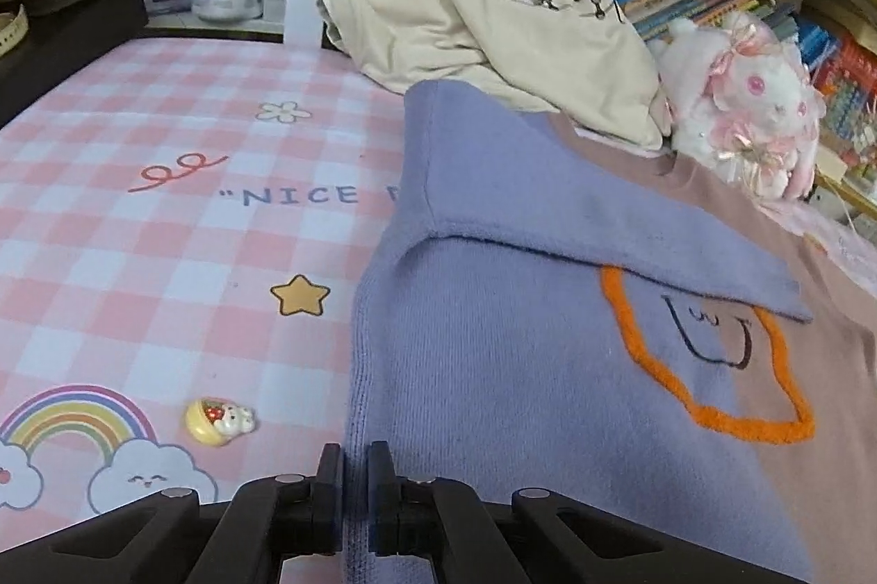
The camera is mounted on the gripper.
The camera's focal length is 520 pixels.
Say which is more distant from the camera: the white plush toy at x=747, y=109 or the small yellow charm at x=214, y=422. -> the white plush toy
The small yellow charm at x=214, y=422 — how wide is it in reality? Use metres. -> 0.016 metres
